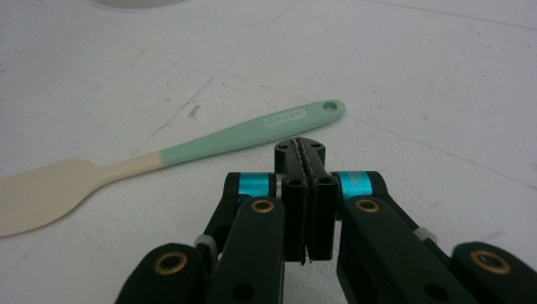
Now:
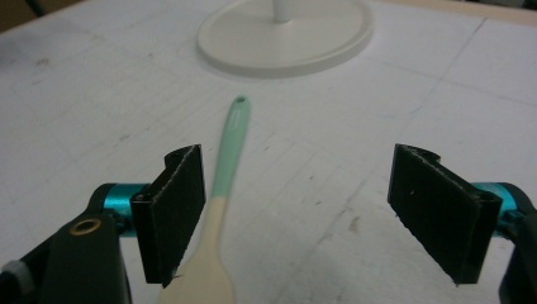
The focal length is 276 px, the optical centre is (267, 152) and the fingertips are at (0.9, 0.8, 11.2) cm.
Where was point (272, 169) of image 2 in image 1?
[135, 80]
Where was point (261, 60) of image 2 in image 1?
out of view
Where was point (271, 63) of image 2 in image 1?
out of view
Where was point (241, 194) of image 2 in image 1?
[102, 102]
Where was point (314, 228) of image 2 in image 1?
[159, 119]
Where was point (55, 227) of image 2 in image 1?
out of view
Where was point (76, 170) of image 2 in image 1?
out of view
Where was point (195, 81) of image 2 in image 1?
[81, 17]
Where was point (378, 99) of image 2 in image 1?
[245, 13]
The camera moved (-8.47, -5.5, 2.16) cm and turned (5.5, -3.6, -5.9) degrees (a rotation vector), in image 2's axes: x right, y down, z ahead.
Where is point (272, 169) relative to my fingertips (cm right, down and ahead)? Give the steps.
Same point in image 1: (135, 80)
Lens distortion: small
Without the rotation = (135, 80) rotated by (-5.5, 3.6, 5.9) degrees = (165, 98)
Shift in x = 165 - 272 = -107 px
Pixels from centre = 165 - 267 = -102 px
Depth = (focal length * move right - pixels from centre * move ahead) / shift = (276 * (-8.47) - (-102) * 2.16) / (-107) = (-2337.72 - (-220.32)) / (-107) = -2117.4 / (-107) = 19.8 cm
Right of the camera = (x - centre x) * depth / focal length = (272 - 267) * 19.8 / 276 = 0.4 cm
Down from the camera = (y - centre y) * depth / focal length = (169 - 152) * 19.8 / 276 = 1.2 cm
From the fingertips = (right, down, depth) - fingertips = (0.4, 1.2, 19.8) - (0.9, 0.8, 11.2) = (-0.5, 0.4, 8.6) cm
Would the fingertips close on that exact spot? no
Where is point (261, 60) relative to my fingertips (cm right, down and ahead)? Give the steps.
Same point in image 1: out of view, so can't triangulate
Estimated depth: about 27.0 cm
Right of the camera = (x - centre x) * depth / focal length = (261 - 267) * 27.0 / 276 = -0.6 cm
Down from the camera = (y - centre y) * depth / focal length = (60 - 152) * 27.0 / 276 = -9.0 cm
From the fingertips = (right, down, depth) - fingertips = (-0.6, -9.0, 27.0) - (0.9, 0.8, 11.2) = (-1.5, -9.8, 15.8) cm
Would the fingertips close on that exact spot? no
